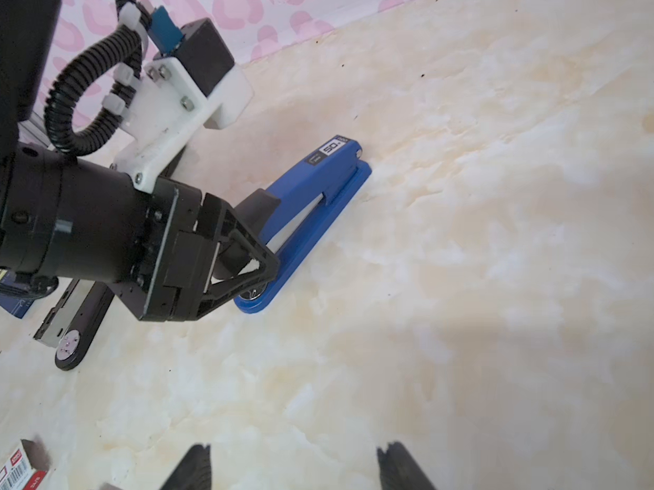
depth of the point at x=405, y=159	30cm.
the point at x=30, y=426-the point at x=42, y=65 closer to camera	The point at x=42, y=65.
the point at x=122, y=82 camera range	16cm.
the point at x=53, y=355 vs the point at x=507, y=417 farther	The point at x=53, y=355.
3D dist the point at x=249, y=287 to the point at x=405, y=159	16cm.
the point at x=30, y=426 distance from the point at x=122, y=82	31cm.
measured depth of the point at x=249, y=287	23cm.
